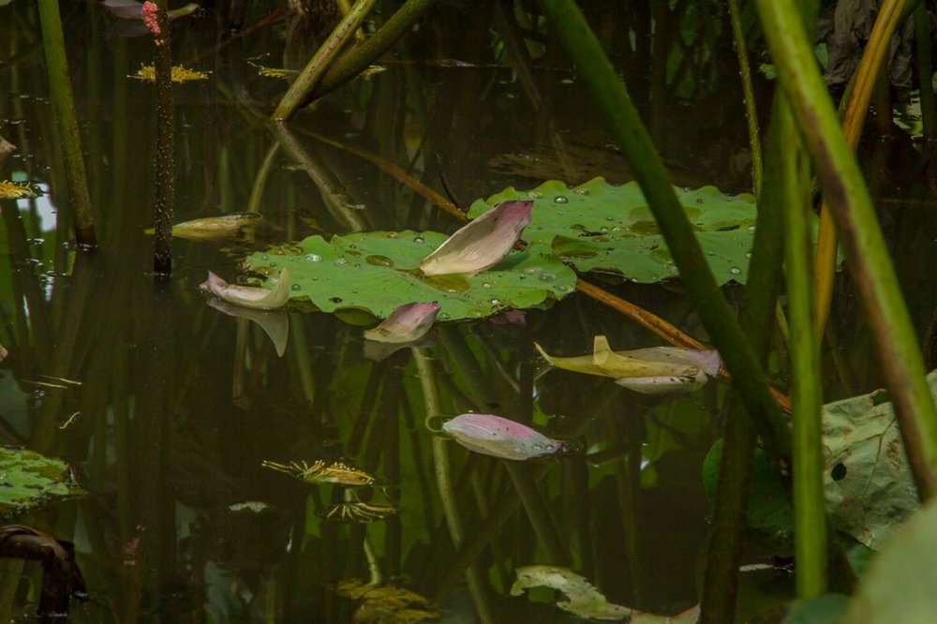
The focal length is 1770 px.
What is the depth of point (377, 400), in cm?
129.1
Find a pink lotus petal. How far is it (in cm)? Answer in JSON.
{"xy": [500, 437], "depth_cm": 123.1}
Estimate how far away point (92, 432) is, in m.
1.211
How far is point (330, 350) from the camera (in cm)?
137.2
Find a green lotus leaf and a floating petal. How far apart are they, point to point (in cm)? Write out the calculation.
Green lotus leaf: pixel (400, 275), depth ≈ 147.8 cm
Floating petal: pixel (645, 365), depth ≈ 136.5 cm
Gap across the image ≈ 20.6 cm
Depth gap = 147.8 - 136.5 = 11.3 cm
Distance = √(gap across the image² + depth gap²) = √(20.6² + 11.3²) = 23.5 cm
